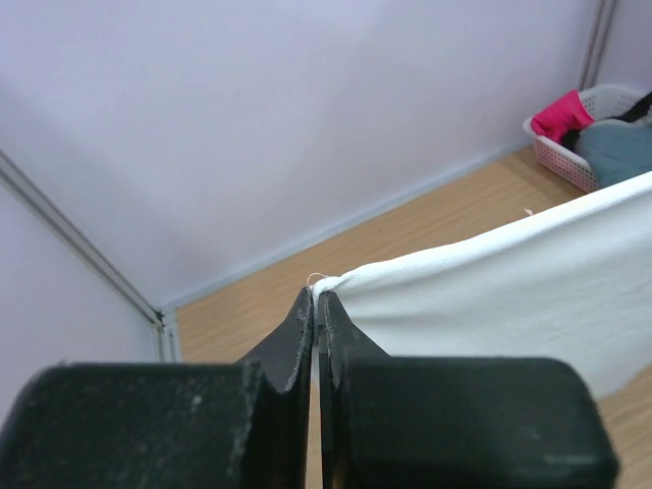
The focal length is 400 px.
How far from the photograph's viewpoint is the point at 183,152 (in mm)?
731

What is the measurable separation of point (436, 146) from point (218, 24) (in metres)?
0.547

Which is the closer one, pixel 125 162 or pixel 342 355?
pixel 342 355

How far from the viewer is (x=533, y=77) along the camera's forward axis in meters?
0.923

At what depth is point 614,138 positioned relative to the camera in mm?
800

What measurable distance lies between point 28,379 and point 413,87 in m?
0.812

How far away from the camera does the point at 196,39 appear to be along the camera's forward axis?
62.4 centimetres

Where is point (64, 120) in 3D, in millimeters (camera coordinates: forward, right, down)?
(626, -415, -200)

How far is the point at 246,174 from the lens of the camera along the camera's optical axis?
807 millimetres

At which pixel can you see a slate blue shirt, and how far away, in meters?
(621, 148), 0.781 meters

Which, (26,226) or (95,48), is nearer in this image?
(95,48)

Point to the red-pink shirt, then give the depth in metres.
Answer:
(562, 112), 0.871 metres

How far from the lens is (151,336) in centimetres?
90.6

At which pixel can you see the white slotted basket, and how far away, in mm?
(581,163), 784 mm

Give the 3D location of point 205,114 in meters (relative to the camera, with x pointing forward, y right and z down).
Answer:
(0.703, -0.215, -0.233)

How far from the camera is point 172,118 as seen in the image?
68.6 cm

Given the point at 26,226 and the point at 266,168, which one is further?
the point at 266,168

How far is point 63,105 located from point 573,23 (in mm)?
1018

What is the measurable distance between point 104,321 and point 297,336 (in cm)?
76.8

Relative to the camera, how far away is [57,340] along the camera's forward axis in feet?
1.924
